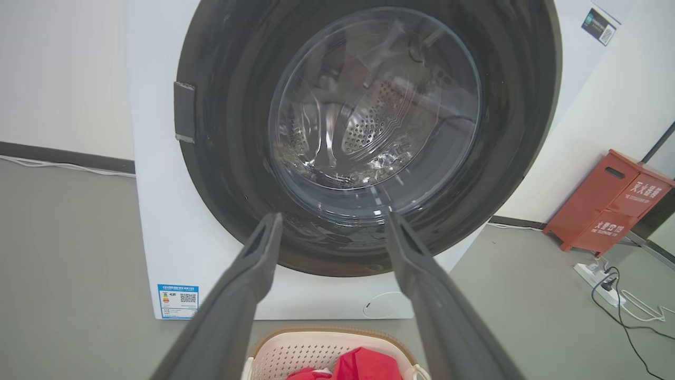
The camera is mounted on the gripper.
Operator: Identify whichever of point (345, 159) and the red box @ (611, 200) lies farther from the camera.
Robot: The red box @ (611, 200)
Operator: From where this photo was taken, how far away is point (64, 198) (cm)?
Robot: 63.3 cm
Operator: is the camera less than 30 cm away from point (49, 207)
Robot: Nope
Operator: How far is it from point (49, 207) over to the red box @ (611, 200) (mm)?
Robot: 1822 mm
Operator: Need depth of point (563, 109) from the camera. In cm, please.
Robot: 37.7 cm
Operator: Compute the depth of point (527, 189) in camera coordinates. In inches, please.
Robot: 39.3 in
